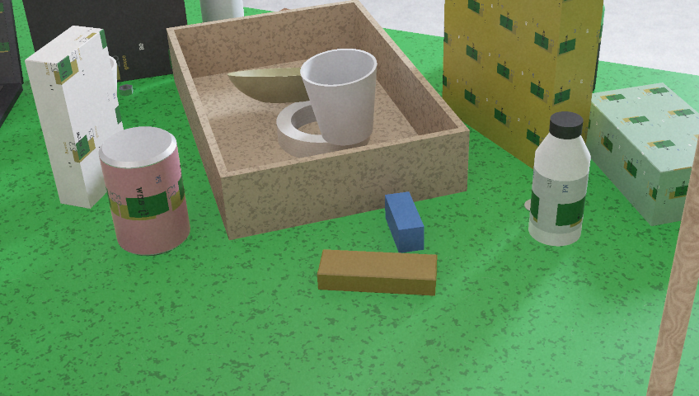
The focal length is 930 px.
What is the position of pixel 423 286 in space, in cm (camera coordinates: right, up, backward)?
(6.8, -8.1, -85.3)

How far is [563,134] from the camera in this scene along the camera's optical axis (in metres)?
0.858

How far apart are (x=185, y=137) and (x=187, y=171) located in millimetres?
78

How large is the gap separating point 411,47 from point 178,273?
55.5 centimetres

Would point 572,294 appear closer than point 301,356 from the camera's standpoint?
No

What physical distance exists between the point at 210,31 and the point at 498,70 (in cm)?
40.0

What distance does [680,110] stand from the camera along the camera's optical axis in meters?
0.998

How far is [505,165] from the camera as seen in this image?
104.1 centimetres

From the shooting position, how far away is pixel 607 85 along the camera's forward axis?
119.1cm

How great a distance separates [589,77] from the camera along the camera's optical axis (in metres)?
0.976

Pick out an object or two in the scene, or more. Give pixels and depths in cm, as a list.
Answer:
- box [76, 110]: 94.4 cm
- bowl [271, 85]: 105.2 cm
- block [404, 222]: 90.9 cm

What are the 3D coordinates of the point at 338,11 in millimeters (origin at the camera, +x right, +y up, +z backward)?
(-15, 251, -1254)

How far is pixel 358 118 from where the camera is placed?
101.3 cm

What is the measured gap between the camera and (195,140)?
3.605 ft

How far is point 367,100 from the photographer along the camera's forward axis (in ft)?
3.298

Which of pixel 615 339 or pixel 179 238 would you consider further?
pixel 179 238

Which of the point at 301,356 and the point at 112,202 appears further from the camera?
the point at 112,202

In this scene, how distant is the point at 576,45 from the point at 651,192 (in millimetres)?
165
